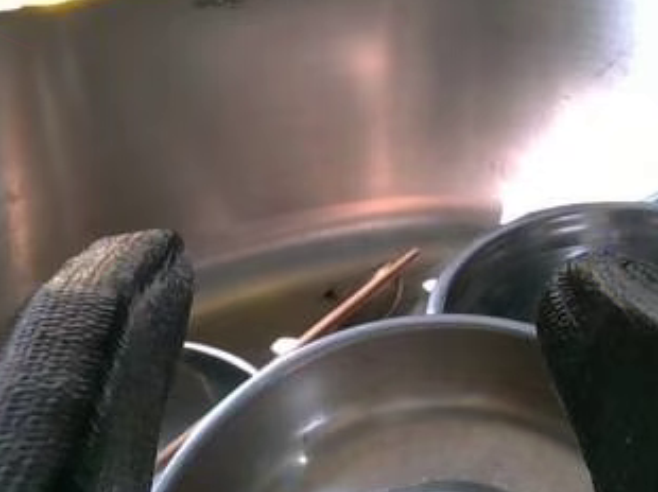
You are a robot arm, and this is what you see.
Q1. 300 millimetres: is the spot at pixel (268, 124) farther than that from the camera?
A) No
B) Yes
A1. B)

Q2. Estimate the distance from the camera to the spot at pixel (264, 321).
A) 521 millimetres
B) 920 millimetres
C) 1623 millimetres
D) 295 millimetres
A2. A)

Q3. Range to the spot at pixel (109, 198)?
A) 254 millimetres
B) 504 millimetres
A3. B)

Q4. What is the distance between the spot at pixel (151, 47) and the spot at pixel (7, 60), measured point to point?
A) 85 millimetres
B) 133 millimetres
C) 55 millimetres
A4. A)

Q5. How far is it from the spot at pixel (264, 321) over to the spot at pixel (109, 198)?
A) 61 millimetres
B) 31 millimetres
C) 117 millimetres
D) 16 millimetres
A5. C)

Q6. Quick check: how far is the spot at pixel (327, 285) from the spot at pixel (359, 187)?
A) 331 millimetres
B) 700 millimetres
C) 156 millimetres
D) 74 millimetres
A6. D)

